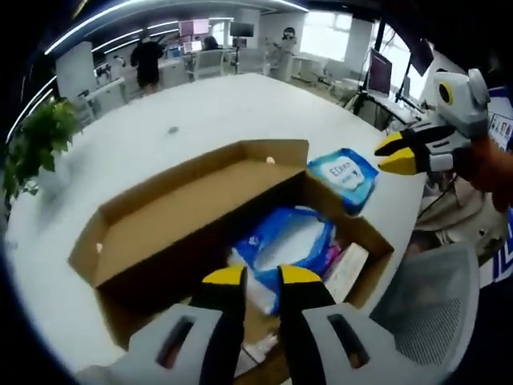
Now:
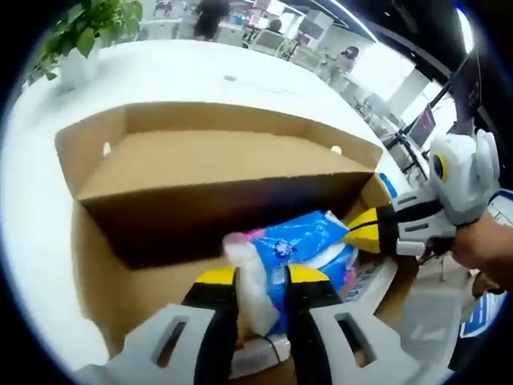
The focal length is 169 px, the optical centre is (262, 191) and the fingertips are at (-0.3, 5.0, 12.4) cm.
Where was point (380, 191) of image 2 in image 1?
[316, 183]
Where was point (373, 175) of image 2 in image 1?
[305, 172]
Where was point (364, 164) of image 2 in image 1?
[296, 164]
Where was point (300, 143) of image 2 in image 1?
[242, 166]
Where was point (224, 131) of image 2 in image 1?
[178, 188]
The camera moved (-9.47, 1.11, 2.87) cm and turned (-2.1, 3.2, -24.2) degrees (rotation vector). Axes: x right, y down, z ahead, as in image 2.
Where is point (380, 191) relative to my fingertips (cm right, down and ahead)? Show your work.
In image 1: (316, 183)
Lens distortion: too large to triangulate
Depth by eye ≈ 18.2 cm
Right of the camera ≈ 15.3 cm
Down from the camera ≈ 0.0 cm
Offset = (right, down, depth) - fingertips = (15.3, 0.0, 18.2) - (-0.3, 5.0, 12.4) = (15.6, -5.0, 5.8) cm
Between the fingers? no
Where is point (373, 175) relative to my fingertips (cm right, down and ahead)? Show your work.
In image 1: (305, 172)
Lens distortion: too large to triangulate
Depth by eye ≈ 19.0 cm
Right of the camera ≈ 14.7 cm
Down from the camera ≈ -2.2 cm
Offset = (right, down, depth) - fingertips = (14.7, -2.2, 19.0) - (-0.3, 5.0, 12.4) = (15.0, -7.2, 6.6) cm
Between the fingers? no
